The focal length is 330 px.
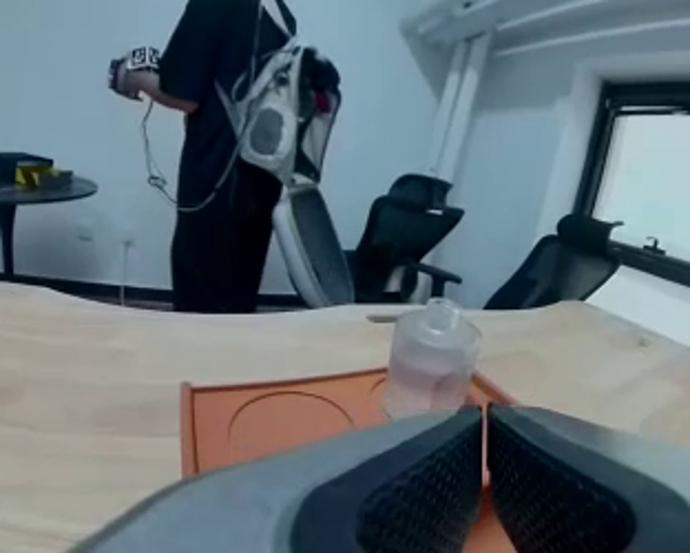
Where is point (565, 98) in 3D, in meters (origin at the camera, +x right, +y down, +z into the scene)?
(0.993, -0.863, 1.210)

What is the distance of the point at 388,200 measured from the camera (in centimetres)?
135.3

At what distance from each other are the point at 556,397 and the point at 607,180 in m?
1.500

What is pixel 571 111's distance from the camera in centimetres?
119.9

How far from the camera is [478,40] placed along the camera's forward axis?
154.5 centimetres

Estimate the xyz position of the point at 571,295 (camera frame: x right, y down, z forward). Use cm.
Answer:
(78.5, 8.4, 99.7)

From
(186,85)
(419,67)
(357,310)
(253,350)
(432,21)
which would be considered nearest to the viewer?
(253,350)

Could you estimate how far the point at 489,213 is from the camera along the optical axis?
66.44 inches

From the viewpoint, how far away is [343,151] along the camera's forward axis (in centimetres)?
202.4

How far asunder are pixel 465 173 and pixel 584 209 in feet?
2.559

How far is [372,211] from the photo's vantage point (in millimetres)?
1394

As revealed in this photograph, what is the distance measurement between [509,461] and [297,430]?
172mm

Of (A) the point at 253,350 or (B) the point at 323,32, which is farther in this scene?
(B) the point at 323,32

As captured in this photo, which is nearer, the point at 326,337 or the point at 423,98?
the point at 326,337

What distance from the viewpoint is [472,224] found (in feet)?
6.007

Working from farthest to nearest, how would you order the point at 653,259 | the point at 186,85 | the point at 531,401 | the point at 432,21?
the point at 432,21, the point at 653,259, the point at 186,85, the point at 531,401

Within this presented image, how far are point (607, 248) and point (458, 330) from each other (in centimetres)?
114.6

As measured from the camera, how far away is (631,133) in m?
1.128

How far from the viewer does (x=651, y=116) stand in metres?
1.013

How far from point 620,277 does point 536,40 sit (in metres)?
1.399

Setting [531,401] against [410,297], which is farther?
[410,297]

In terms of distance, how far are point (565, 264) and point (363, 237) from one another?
0.877 meters

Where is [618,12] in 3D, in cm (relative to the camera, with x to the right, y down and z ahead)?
(109.6, -118.9, 86.0)
